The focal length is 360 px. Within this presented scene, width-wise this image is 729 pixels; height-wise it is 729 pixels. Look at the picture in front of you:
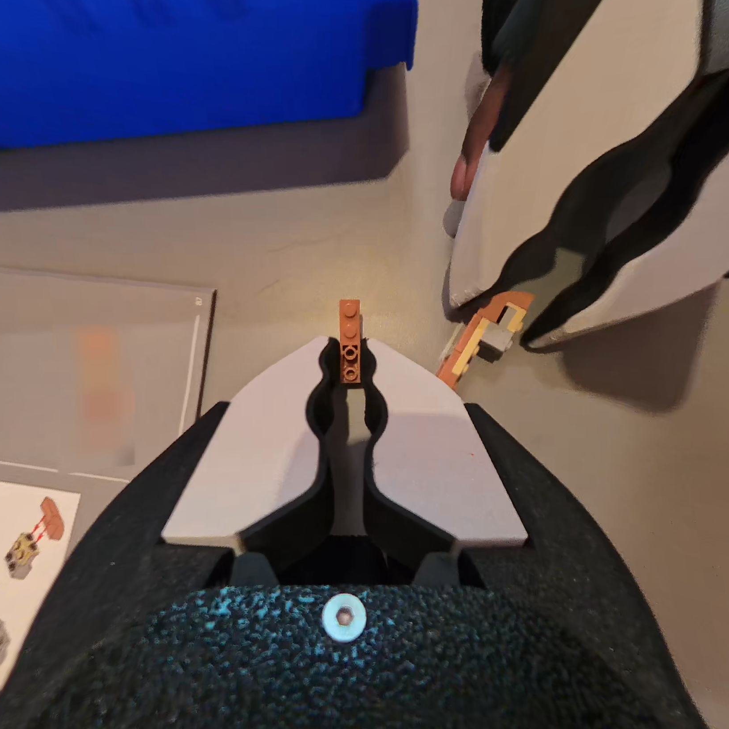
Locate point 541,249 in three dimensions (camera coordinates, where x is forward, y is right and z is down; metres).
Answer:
(0.156, 0.074, -0.048)

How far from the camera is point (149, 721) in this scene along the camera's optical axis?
0.124 feet

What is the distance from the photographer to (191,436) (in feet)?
0.266

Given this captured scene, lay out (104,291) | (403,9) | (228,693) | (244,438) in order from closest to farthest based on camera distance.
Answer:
(228,693) < (244,438) < (403,9) < (104,291)

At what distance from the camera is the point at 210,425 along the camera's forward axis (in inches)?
3.32

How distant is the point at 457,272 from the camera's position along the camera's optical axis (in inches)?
5.09

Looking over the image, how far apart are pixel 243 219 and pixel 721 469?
0.724 ft

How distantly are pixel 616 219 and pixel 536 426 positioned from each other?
0.092 metres

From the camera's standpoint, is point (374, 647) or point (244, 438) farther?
point (244, 438)

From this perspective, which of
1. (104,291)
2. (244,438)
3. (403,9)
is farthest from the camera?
(104,291)

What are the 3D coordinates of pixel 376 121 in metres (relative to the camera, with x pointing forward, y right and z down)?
(0.164, 0.005, -0.108)

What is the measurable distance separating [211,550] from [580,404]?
14.5cm

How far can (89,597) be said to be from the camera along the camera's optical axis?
51 millimetres

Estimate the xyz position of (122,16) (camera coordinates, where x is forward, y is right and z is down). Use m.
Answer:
(0.109, -0.074, -0.106)

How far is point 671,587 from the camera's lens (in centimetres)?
14.0

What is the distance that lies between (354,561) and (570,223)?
0.166 meters

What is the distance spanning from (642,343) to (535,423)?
0.054m

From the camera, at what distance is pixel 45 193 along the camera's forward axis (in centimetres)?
16.4

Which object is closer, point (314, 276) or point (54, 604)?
point (54, 604)

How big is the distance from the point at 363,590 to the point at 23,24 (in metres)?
0.182

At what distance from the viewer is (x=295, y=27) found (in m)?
0.118

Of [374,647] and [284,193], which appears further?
[284,193]

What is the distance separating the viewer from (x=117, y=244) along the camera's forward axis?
160 millimetres
